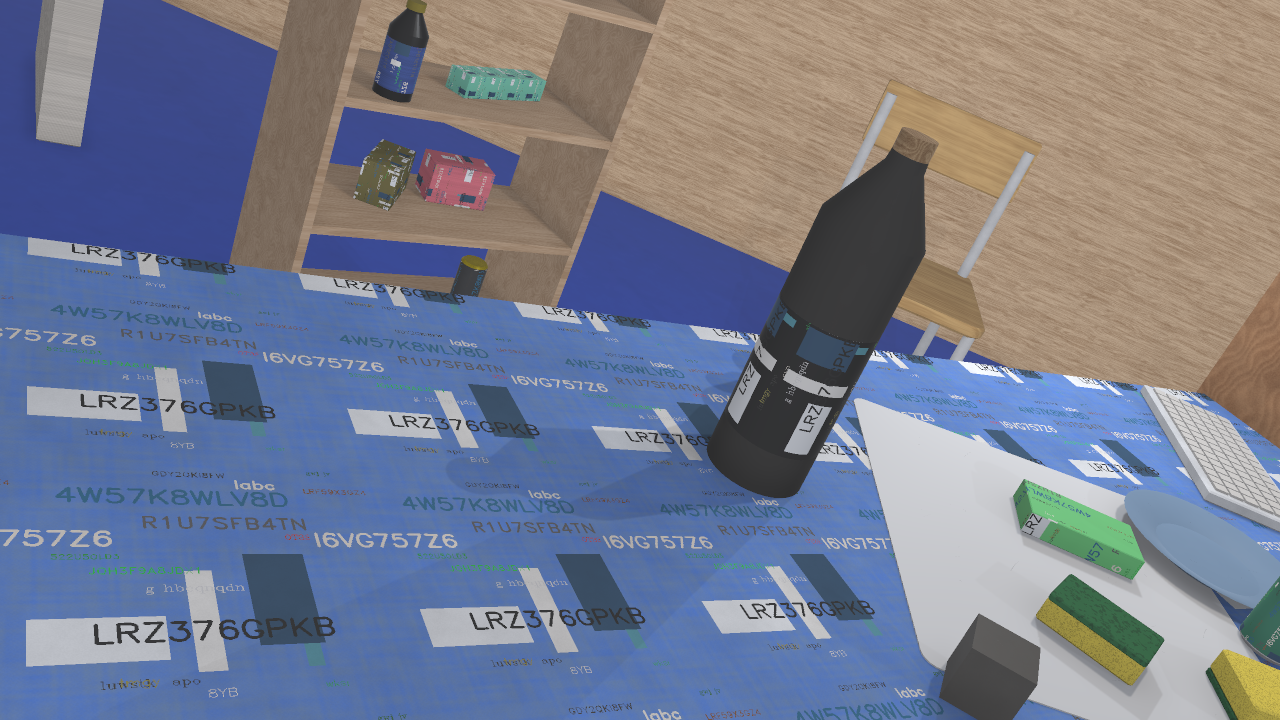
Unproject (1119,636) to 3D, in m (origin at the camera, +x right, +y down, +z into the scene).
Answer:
(0.380, 0.219, 0.882)

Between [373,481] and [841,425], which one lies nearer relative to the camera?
[373,481]

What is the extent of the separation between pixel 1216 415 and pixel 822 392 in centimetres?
93.8

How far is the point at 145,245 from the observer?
8.087ft

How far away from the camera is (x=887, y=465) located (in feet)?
3.469

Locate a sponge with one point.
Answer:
[1100, 629]

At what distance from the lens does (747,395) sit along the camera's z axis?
0.907m

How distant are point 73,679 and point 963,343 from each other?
2.364 m

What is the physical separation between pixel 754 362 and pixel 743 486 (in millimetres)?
105

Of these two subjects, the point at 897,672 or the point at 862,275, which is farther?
the point at 862,275

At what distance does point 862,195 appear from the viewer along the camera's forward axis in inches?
32.81

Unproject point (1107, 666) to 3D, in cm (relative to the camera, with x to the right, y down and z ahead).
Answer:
(37.1, 24.3, 88.2)

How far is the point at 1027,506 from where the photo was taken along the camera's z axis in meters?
1.051

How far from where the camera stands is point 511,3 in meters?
3.764

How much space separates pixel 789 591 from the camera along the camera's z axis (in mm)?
817

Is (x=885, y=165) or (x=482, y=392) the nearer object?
(x=885, y=165)

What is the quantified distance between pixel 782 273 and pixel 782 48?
30.12 inches

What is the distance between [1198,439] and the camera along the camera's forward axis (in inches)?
55.99

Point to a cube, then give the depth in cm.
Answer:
(990, 672), 75.1 cm
